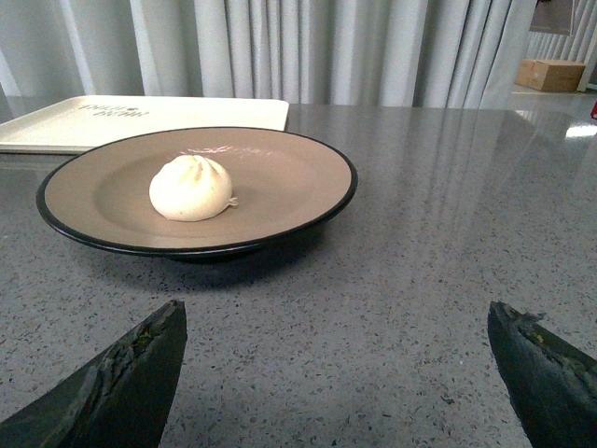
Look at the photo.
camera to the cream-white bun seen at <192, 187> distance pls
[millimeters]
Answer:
About 250 mm.
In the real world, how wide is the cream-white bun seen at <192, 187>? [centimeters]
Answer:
About 5.8 cm.
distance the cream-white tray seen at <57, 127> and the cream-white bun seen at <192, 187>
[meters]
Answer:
About 0.423 m.
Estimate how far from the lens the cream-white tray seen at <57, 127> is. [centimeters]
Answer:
About 54.0 cm.
